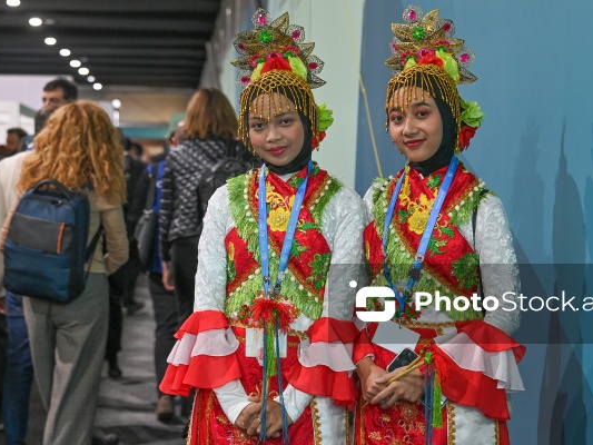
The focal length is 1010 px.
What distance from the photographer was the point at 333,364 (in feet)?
7.78

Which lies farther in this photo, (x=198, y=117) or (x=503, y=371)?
(x=198, y=117)

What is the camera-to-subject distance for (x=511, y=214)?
299cm

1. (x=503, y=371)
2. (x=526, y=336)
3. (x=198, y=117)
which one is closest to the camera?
(x=503, y=371)

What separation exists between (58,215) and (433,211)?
179cm

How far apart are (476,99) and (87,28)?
7.52 m

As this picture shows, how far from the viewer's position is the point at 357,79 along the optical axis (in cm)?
455

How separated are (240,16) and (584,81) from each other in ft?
22.7

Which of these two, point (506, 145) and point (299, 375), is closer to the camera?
point (299, 375)

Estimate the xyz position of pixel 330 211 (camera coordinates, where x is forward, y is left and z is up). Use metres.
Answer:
(2.50, -0.09, 0.03)

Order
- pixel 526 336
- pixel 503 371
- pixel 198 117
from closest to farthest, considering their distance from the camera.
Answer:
pixel 503 371
pixel 526 336
pixel 198 117

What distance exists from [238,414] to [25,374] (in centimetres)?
194

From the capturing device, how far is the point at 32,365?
159 inches

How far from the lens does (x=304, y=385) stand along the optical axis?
2.38m

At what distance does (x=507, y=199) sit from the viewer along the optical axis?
9.90ft

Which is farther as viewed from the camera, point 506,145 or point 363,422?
point 506,145

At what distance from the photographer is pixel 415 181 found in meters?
2.50

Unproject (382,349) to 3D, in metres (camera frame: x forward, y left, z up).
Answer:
(2.43, -0.21, -0.31)

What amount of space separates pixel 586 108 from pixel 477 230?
41cm

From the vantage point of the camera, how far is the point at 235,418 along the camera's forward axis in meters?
2.40

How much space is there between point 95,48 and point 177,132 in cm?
629

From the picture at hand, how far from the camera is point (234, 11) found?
9808 mm

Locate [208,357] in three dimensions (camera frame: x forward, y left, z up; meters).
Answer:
(2.42, 0.21, -0.33)
